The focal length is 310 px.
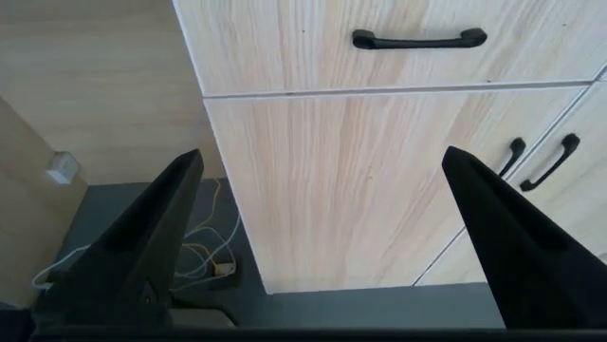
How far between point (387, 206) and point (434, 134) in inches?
9.20

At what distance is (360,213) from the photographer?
65.0 cm

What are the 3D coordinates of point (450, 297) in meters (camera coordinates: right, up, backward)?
(0.496, -0.418, -1.023)

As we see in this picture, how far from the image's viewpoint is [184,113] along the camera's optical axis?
1.127m

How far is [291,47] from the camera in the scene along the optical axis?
28.9cm

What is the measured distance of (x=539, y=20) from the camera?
0.982ft

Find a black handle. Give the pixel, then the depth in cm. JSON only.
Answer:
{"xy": [420, 44], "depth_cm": 29.1}

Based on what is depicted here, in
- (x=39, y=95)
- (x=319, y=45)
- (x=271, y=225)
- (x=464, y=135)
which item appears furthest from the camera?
(x=39, y=95)

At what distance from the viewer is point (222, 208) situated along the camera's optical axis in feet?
4.235

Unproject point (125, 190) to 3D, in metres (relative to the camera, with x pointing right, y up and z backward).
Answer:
(-0.750, -0.081, -1.326)

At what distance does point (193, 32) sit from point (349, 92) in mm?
170

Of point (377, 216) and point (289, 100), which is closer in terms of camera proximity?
point (289, 100)

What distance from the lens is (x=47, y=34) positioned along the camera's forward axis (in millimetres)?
843

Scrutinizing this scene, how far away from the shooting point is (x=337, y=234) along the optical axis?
0.725m

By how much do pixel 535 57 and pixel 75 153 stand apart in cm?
145.6

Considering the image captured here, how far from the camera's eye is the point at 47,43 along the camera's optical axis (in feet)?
2.829

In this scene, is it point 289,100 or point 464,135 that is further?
point 464,135

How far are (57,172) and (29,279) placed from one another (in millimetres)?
380
